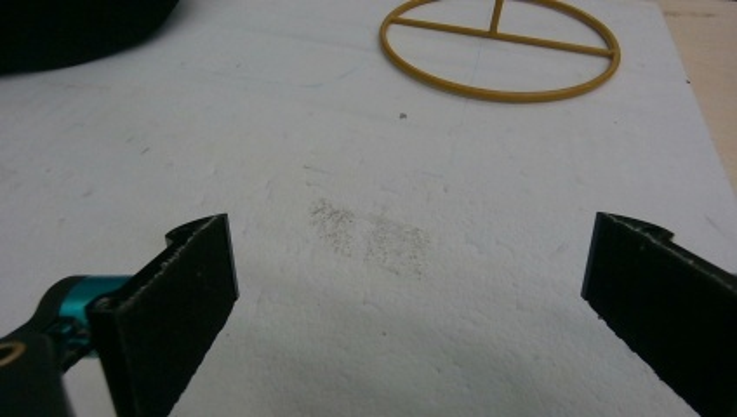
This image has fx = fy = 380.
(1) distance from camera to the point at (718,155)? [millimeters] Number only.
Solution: 183
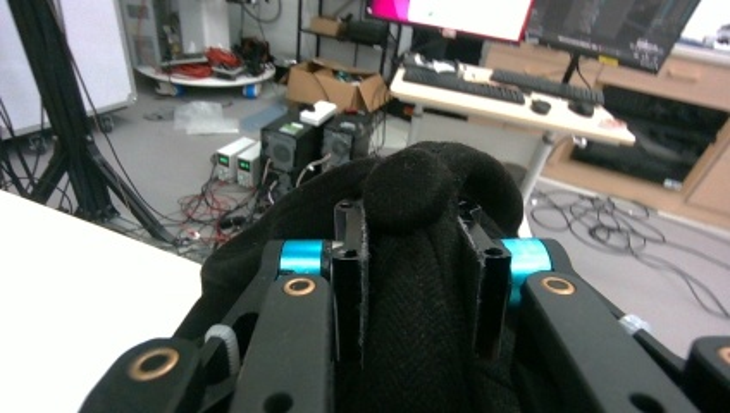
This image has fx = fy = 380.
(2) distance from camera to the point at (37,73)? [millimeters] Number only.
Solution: 1114
